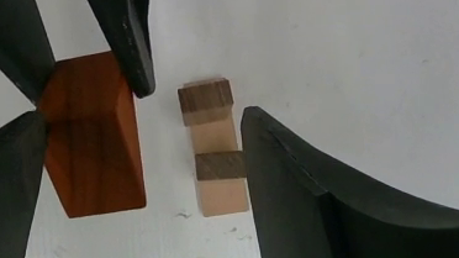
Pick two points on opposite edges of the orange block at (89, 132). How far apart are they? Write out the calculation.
Physical span ≈ 5.7 cm
Edge pixels: (80, 56), (100, 212)
Span in the image = √((100 − 80)² + (212 − 56)²) = 157 px
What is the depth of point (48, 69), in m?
0.18
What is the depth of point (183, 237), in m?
0.32
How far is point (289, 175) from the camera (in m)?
0.10
